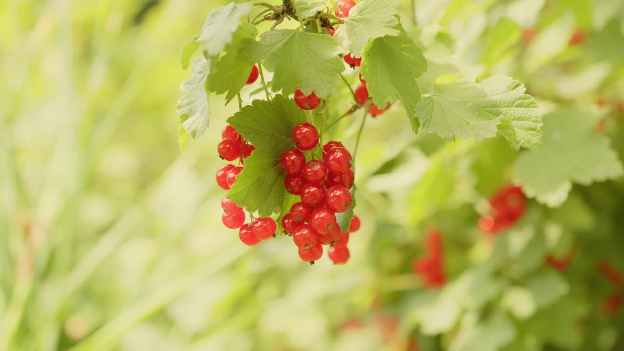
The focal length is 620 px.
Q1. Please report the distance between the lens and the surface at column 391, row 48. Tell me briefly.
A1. Close to 22.0 cm.

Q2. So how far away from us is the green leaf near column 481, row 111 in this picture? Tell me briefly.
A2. Somewhere near 22.5 cm.

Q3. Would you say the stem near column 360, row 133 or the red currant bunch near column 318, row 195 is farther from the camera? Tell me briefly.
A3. That's the stem.

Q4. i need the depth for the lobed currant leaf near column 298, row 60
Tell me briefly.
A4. Close to 20.9 cm.

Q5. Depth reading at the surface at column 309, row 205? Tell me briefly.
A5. That's 21.9 cm.

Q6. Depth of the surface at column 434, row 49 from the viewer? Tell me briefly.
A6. 27.3 cm, roughly.

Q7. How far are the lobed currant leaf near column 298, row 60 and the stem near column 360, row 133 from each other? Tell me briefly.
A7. Somewhere around 5.2 cm.

